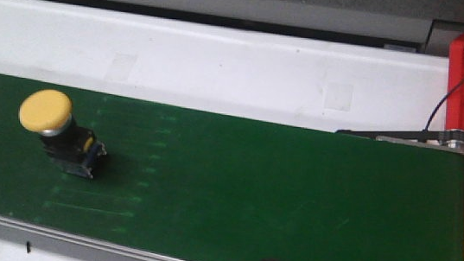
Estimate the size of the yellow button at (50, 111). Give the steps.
Real span ≈ 3.9 cm
Opposite edges: (19, 111), (71, 111)
Apparent span = 71 - 19 = 52 px
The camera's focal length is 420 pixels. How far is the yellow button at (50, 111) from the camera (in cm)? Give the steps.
Distance = focal length * real span / apparent span = 420 * 3.9 / 52 = 31.5 cm
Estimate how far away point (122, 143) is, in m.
0.396
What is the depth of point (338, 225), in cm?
33.9
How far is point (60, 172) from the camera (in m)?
0.384
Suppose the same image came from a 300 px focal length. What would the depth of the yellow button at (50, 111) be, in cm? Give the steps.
Distance = focal length * real span / apparent span = 300 * 3.9 / 52 = 22.5 cm
